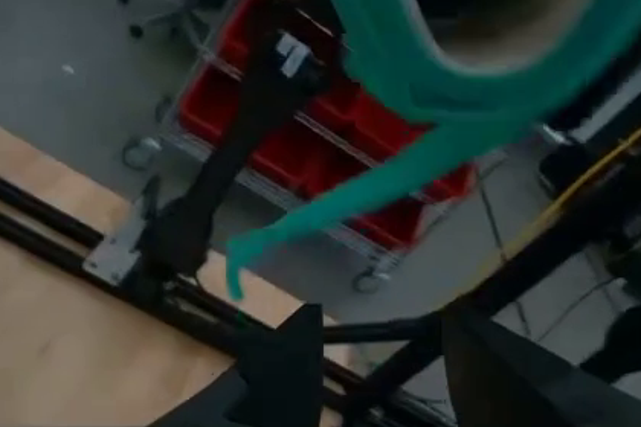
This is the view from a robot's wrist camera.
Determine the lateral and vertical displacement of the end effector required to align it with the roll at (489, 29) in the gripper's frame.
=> Shift it 0.7 inches right and 2.4 inches up.
